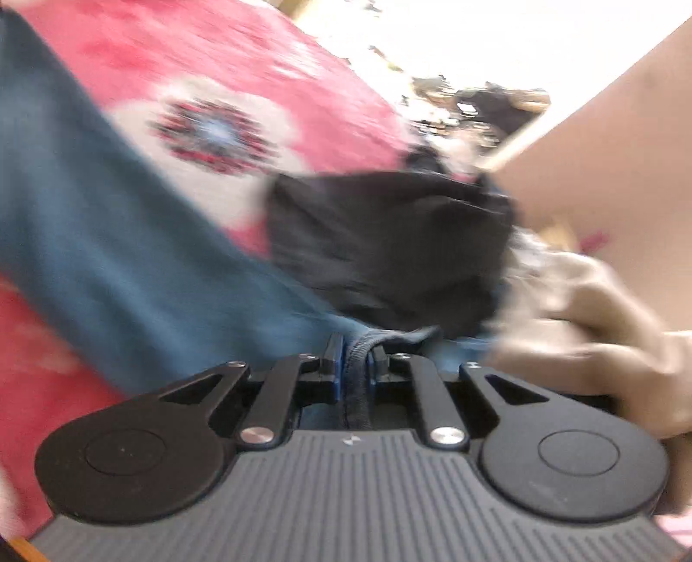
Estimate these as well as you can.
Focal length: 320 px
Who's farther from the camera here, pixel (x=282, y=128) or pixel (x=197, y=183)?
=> Pixel (x=282, y=128)
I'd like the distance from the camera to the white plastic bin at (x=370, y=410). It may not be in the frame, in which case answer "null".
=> null
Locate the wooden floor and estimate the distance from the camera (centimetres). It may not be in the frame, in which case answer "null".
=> null
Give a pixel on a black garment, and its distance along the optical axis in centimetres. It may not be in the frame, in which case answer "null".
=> (x=381, y=241), 33.7 cm
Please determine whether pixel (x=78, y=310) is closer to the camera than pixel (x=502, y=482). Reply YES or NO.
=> NO
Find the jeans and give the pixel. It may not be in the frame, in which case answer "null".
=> (x=129, y=259)
